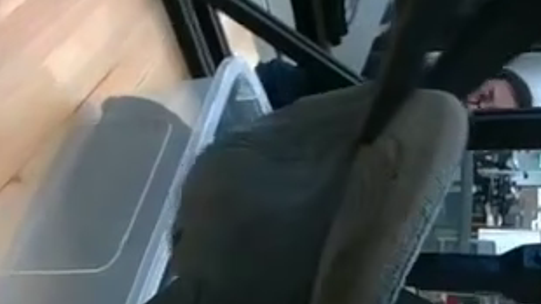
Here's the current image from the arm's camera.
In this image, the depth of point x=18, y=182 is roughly 41.6 centimetres.
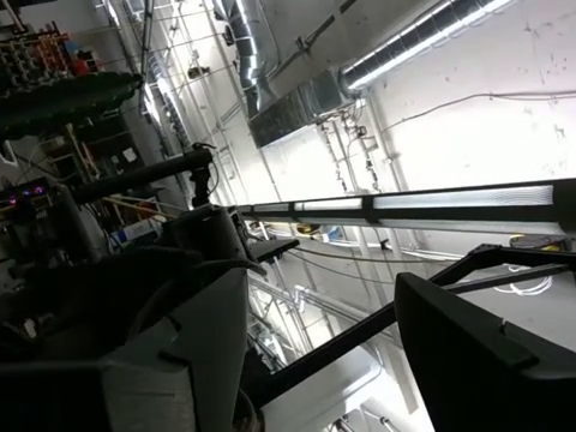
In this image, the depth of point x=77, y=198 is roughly 105.6 centimetres.
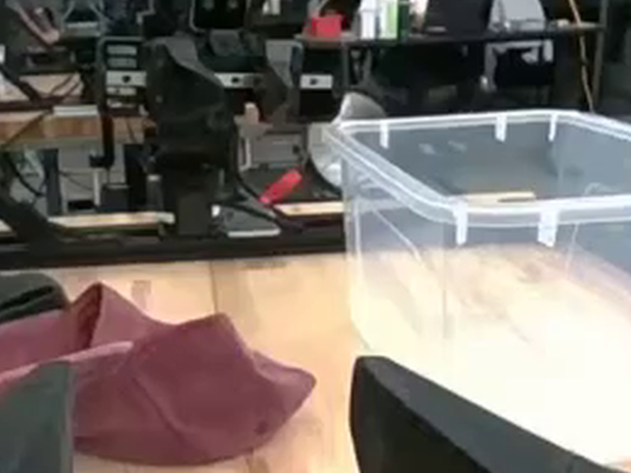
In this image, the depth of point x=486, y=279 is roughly 40.9 centimetres.
